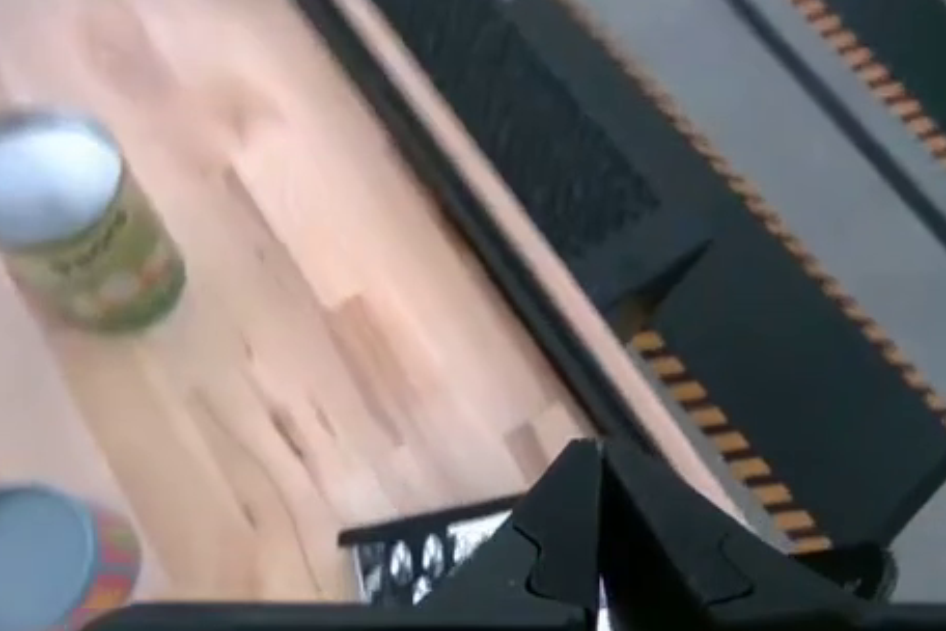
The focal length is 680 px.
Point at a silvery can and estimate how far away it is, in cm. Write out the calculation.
Location: (42, 187)
Opposite edges: (10, 271), (125, 166)
Apparent size = sqrt((125 - 10)^2 + (271 - 166)^2) = 156 px
Actual size: about 7.0 cm
Distance = focal length * actual size / apparent size = 680 * 7.0 / 156 = 30.5 cm
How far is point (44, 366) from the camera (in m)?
0.354
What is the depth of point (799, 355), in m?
1.448
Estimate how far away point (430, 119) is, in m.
0.439
